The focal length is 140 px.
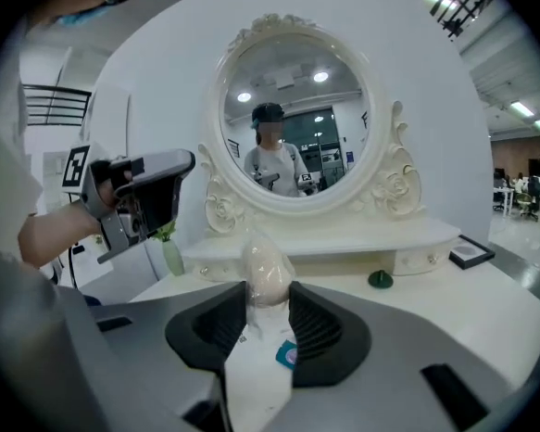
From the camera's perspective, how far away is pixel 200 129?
0.413 m

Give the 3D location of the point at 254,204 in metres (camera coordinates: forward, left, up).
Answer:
(0.402, 0.045, 0.033)

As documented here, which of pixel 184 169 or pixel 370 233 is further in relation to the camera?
pixel 370 233

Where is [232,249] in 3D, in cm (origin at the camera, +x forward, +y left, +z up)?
(35.8, 9.7, -8.9)

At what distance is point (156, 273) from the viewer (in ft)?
2.489

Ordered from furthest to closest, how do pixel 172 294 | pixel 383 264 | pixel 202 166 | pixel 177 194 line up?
pixel 202 166 > pixel 172 294 > pixel 383 264 > pixel 177 194

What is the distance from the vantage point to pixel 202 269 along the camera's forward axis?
0.370m

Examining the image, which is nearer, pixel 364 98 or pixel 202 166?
pixel 364 98

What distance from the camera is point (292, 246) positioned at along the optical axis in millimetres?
315

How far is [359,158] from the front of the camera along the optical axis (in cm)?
31.7

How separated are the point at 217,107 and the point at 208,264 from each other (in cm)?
49.7

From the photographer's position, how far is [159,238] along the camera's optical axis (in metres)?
0.398

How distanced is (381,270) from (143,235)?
1.532 ft

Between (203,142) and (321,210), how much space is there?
421 millimetres

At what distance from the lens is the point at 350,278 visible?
0.283m

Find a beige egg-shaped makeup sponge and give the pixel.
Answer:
(267,271)

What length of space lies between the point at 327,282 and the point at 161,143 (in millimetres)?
828

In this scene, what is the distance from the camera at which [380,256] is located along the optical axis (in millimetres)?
292
